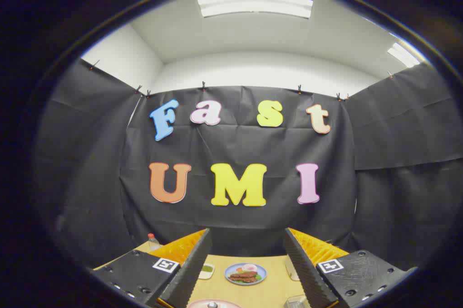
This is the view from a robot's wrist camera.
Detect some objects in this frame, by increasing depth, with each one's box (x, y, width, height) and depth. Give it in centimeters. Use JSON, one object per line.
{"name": "orange letter", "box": [149, 163, 42, 40], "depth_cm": 82.7}
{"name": "blue letter", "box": [149, 99, 29, 42], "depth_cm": 87.1}
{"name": "yellow letter", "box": [211, 164, 56, 43], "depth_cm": 88.1}
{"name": "pink letter", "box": [190, 101, 32, 24], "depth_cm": 89.4}
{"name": "pink letter", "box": [296, 164, 24, 40], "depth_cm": 90.0}
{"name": "black cloth", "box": [120, 87, 235, 169], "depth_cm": 93.7}
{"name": "yellow letter", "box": [257, 100, 26, 27], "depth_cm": 94.7}
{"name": "orange letter", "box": [306, 105, 24, 29], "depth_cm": 98.8}

